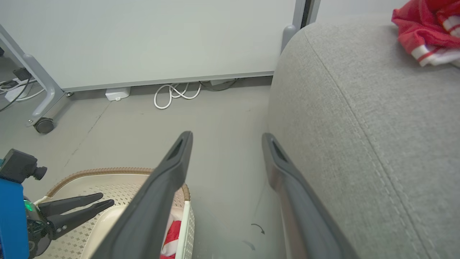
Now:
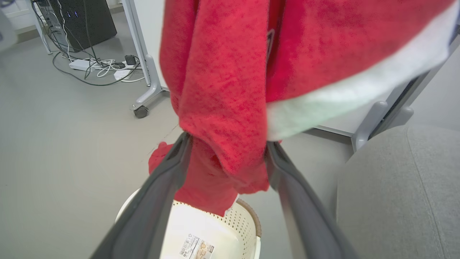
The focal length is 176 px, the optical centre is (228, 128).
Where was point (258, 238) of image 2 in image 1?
[186, 202]
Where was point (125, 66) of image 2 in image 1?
[18, 83]
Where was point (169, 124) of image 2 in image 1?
[85, 127]
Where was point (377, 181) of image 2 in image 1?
[287, 88]
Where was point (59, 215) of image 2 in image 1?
out of view
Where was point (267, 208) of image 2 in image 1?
[212, 171]
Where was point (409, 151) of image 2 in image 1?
[307, 44]
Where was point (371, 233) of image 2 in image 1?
[292, 142]
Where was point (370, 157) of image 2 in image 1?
[280, 71]
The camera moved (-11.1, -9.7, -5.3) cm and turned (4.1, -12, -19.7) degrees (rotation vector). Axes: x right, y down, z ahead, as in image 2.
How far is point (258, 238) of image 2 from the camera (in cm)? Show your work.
Match in image 1: (186, 202)
Lens distortion: small
Corrected for the turn = (186, 202) rotated by (-4.1, 12, 19.7) degrees = (198, 201)
Parallax in x = 198 - 258 = -60 px
Pixels from centre = 198 - 228 = -30 px
Depth = (focal length × move right - pixels from centre × move ahead) / parallax = (176 × (-11.1) - (-30) × (-5.3)) / (-60) = (-1953.6 - 159) / (-60) = -2112.6 / (-60) = 35.2 cm
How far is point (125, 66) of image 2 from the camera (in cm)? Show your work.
Match in image 1: (18, 83)
Lens distortion: too large to triangulate
Depth ≈ 122.0 cm
